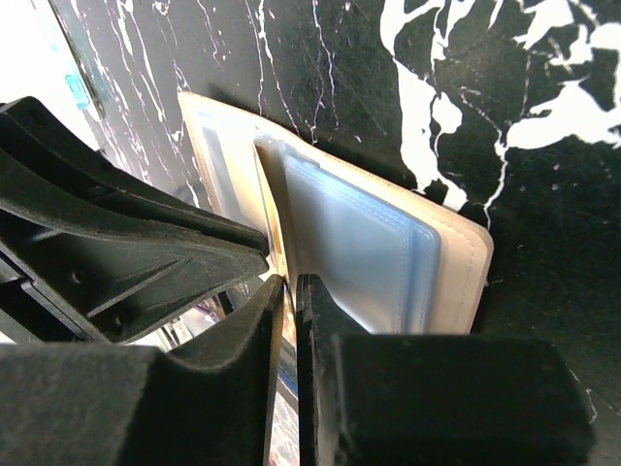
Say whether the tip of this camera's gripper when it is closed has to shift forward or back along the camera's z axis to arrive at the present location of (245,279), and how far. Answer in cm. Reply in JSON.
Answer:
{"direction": "forward", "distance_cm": 3.2}

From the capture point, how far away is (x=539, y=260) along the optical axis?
8.2 cm

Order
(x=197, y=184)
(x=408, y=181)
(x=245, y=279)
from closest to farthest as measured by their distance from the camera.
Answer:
1. (x=408, y=181)
2. (x=245, y=279)
3. (x=197, y=184)

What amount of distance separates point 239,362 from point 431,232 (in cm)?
5.6

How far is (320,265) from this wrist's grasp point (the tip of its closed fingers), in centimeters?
1.3

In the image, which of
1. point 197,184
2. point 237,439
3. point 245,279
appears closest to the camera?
point 237,439

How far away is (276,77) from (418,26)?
6.0cm

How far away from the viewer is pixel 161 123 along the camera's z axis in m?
0.257

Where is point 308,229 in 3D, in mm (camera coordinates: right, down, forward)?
(-1, -3, 145)

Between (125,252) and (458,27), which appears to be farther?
(125,252)

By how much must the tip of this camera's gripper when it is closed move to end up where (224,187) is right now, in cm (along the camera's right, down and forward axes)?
(-3.6, -4.1, 4.4)

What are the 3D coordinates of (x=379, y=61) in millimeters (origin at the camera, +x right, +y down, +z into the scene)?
(16, -42, 91)

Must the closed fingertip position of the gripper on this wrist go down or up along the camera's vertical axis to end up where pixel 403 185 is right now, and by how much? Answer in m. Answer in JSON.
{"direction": "up", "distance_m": 0.031}

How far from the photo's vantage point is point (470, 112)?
0.260ft

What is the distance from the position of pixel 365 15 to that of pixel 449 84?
2.7 centimetres

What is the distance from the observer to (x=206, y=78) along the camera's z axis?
0.559 feet

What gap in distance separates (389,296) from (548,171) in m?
0.063

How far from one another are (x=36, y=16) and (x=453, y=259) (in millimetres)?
612

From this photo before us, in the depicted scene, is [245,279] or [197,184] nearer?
[245,279]

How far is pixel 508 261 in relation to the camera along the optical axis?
8.9 centimetres

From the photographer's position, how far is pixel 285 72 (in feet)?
0.401

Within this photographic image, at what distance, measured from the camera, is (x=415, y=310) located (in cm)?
11.5

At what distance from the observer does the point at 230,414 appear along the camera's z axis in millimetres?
65

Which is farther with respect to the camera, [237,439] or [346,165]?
[346,165]

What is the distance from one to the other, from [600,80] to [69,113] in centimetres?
65.2

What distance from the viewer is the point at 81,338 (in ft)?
0.552

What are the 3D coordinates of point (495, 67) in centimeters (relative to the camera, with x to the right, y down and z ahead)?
(3.5, -3.2, 7.1)
